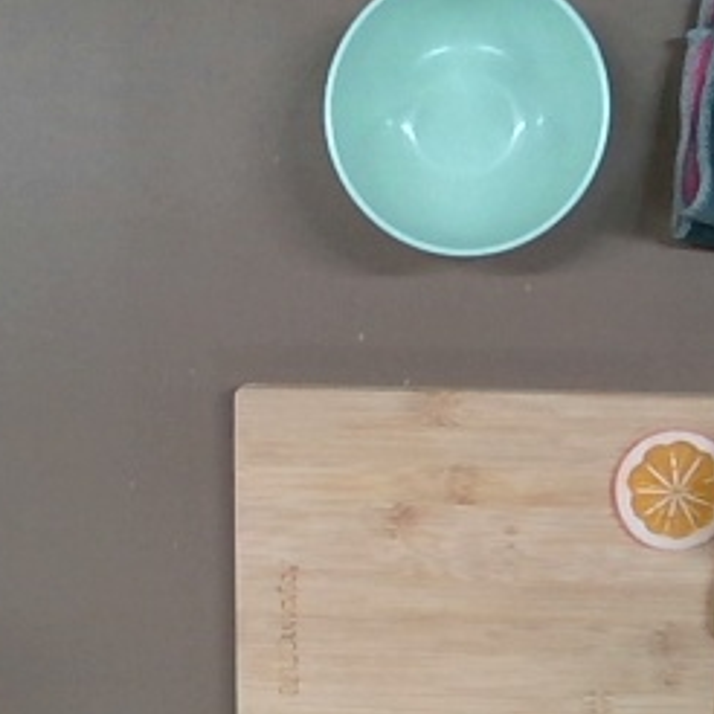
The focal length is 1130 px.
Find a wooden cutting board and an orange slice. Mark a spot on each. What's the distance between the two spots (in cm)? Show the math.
Wooden cutting board: pixel (480, 671), depth ≈ 56.4 cm
Orange slice: pixel (674, 483), depth ≈ 53.7 cm
Gap in the image plane ≈ 13.2 cm
Depth gap = 56.4 − 53.7 = 2.7 cm
Distance = √(gap in the image plane² + depth gap²) = √(13.2² + 2.7²) = 13.5 cm
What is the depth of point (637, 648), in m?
0.558
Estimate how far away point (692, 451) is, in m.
0.534
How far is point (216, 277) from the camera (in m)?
0.547
